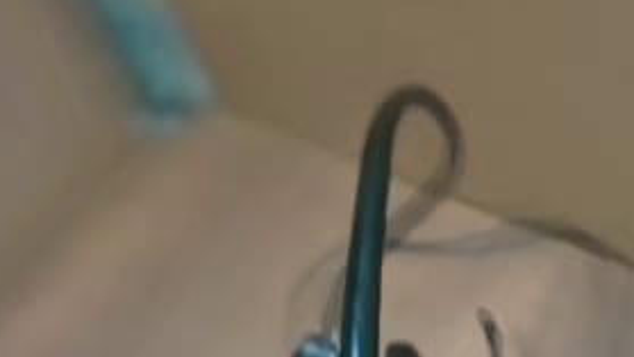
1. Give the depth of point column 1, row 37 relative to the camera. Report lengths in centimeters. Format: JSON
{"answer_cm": 60.0}
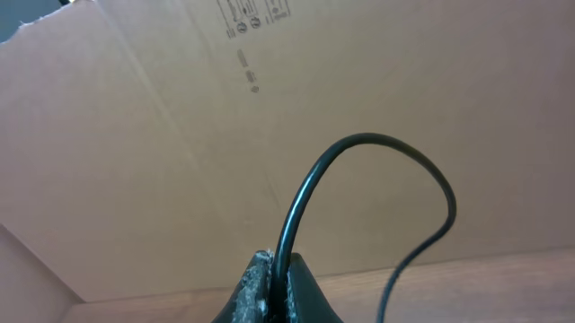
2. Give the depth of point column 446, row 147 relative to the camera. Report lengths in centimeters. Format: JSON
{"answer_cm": 52.3}
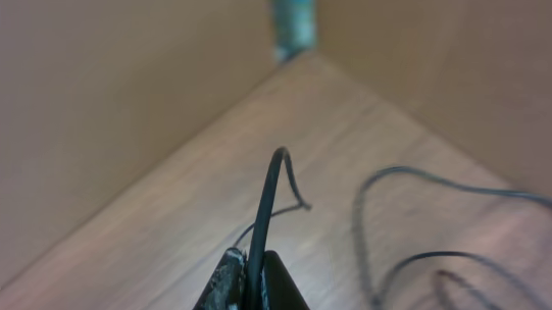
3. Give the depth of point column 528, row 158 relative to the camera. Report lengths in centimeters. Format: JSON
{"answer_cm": 40.0}
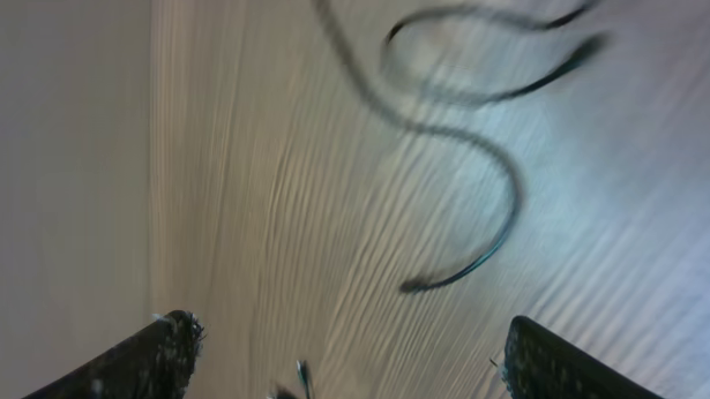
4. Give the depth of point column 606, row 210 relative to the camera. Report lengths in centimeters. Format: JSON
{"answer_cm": 25.6}
